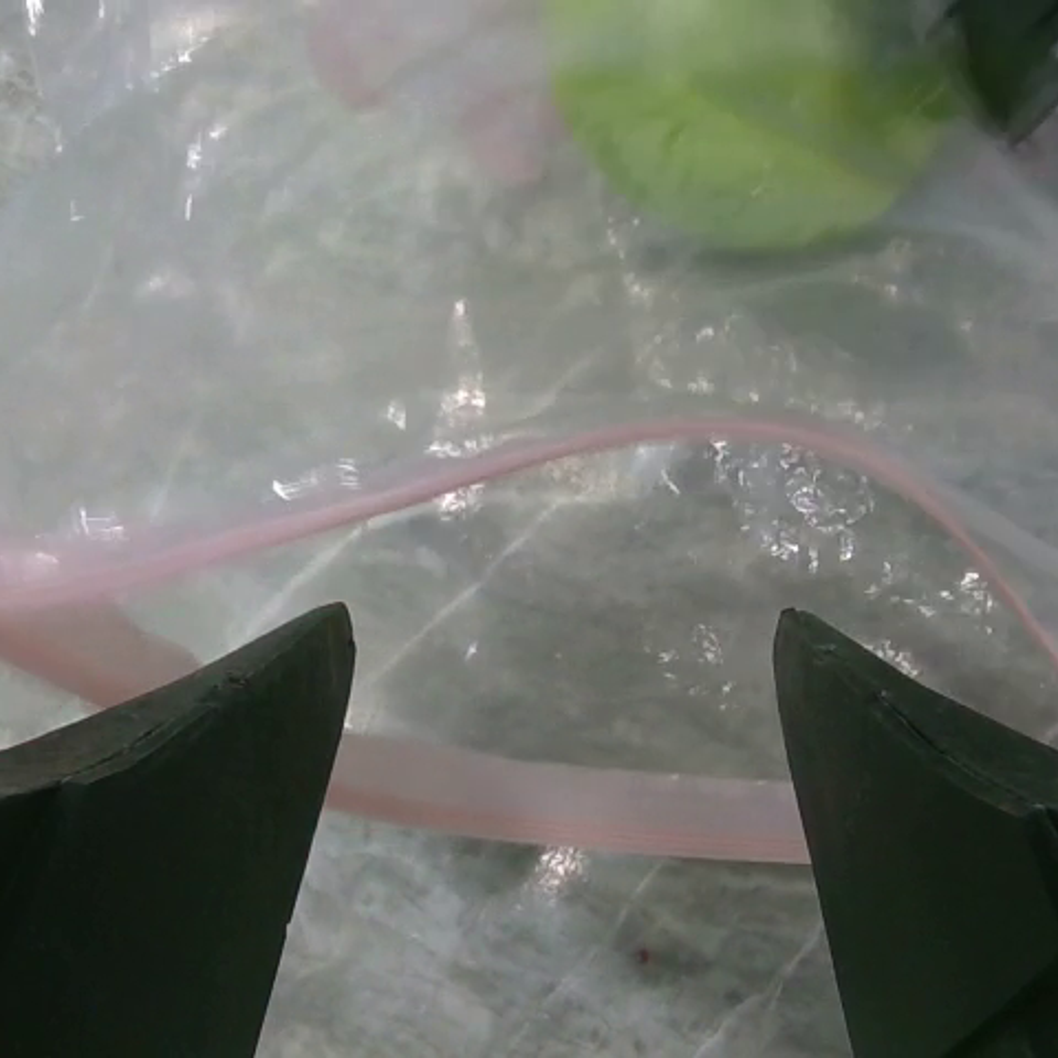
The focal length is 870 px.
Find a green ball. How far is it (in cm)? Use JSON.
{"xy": [757, 122], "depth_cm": 20.1}
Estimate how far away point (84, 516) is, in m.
0.220
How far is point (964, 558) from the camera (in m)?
0.181
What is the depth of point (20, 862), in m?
0.065
